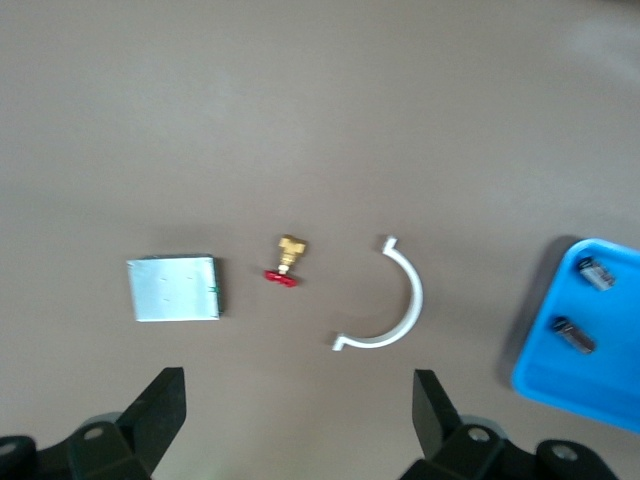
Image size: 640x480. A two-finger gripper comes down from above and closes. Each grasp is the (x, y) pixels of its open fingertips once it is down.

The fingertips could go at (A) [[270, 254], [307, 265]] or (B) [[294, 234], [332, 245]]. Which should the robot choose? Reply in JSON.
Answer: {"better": "A", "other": "finger_hits_object"}

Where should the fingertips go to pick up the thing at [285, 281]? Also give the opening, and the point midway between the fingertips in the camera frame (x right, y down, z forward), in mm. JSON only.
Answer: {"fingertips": [[277, 255], [300, 264]], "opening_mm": 39, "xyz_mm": [-53, 23, 601]}

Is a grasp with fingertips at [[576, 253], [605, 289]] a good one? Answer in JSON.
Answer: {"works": true}

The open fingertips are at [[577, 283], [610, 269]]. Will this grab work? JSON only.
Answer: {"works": true}

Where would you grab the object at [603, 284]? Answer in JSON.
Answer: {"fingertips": [[576, 282], [604, 262]]}

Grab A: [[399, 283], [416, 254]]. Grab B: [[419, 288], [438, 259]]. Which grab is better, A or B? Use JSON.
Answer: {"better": "A", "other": "finger_hits_object"}

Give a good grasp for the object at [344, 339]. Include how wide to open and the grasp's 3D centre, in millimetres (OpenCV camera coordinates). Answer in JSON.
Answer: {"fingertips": [[400, 309], [418, 318]], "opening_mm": 33, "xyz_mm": [136, 110, 610]}

